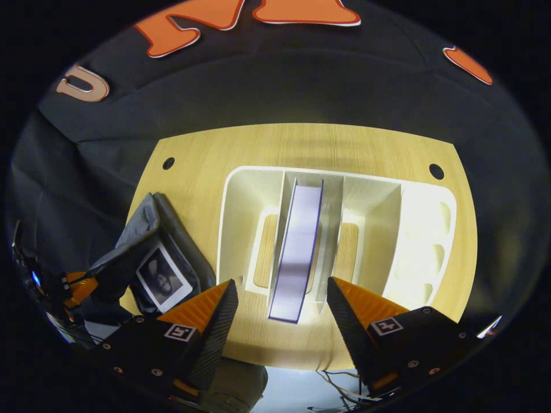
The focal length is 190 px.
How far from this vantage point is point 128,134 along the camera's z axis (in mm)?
527

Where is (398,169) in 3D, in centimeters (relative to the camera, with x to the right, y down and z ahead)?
(30.9, -10.8, 38.3)

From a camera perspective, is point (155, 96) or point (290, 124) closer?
point (155, 96)

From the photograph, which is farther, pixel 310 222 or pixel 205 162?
pixel 205 162

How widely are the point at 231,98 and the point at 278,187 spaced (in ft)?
1.015

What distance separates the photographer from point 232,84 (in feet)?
1.051

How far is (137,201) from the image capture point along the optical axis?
56.3cm

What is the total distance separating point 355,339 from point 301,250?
103 mm

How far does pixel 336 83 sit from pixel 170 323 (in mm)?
451

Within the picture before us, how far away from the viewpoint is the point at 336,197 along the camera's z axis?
11.31 inches

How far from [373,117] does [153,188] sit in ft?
2.438

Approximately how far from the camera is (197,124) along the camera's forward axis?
0.522 m

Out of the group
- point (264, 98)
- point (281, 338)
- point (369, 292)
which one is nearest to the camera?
point (369, 292)

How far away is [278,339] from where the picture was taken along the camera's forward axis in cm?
30.9

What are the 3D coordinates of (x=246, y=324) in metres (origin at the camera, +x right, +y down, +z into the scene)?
(-0.067, 0.309, 0.341)

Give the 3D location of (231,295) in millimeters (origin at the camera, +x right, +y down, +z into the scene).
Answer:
(-32, 75, 119)

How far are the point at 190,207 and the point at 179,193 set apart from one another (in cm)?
7.8

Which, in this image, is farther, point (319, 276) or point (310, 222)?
point (319, 276)

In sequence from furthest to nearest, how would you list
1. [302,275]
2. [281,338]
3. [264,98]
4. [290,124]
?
[290,124] > [264,98] > [281,338] > [302,275]

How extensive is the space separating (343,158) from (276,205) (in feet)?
0.719

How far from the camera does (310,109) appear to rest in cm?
40.6

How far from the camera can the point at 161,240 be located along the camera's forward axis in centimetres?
41.5

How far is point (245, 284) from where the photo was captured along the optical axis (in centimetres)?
37.3
